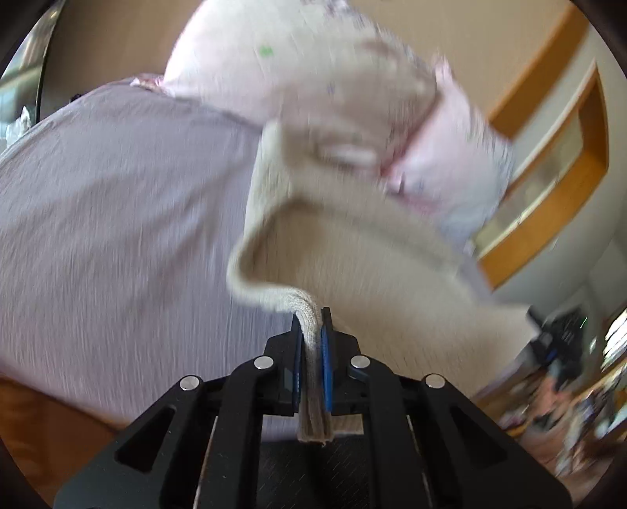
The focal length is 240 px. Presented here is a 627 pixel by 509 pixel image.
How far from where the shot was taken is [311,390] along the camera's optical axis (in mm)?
94

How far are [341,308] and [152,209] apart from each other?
18.7 centimetres

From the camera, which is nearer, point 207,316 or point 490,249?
point 207,316

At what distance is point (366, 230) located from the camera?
0.338 m

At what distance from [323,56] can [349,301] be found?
0.395 metres

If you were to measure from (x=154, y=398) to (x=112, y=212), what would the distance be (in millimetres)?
141

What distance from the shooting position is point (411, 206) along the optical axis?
607 mm

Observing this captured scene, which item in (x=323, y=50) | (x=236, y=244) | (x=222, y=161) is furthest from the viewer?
(x=323, y=50)

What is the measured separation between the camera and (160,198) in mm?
178

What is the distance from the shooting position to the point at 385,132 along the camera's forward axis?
0.453 metres

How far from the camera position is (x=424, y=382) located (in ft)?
0.215

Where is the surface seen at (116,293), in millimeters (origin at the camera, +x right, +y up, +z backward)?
(-124, -23, -115)

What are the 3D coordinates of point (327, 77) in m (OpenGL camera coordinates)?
(0.027, 0.310, -0.335)

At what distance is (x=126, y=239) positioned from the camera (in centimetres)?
13.9

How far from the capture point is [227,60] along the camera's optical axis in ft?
0.928

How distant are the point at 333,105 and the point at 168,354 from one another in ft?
1.435

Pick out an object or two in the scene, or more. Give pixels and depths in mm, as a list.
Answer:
- small beige knit garment (353,243): 294 mm
